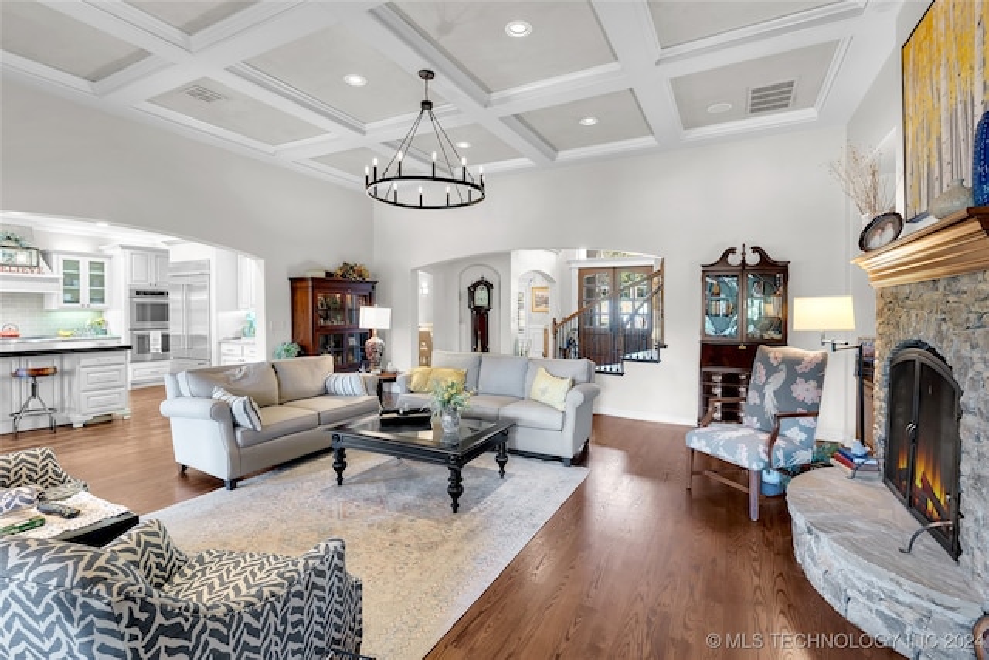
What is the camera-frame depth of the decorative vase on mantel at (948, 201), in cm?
206.2
